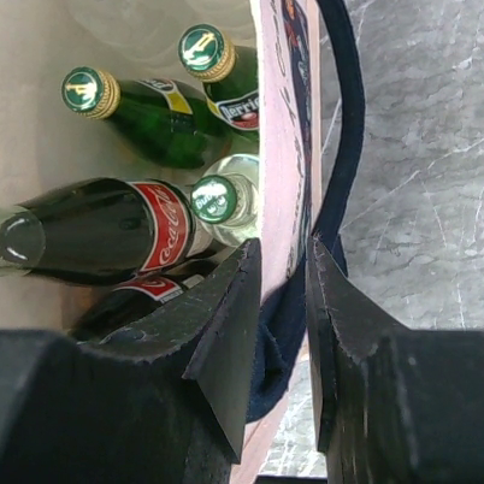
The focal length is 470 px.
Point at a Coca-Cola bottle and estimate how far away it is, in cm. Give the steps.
Position in the image: (98, 231)
Endpoints: (58, 189), (60, 279)
Size in pixels = sqrt((60 - 58)**2 + (279 - 189)**2) = 90 px
Real size ~ 4.5 cm
Depth = focal length * real size / size in pixels = 470 * 4.5 / 90 = 23.5 cm
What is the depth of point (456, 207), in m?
0.402
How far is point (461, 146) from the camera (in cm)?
40.2
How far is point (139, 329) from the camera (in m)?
0.078
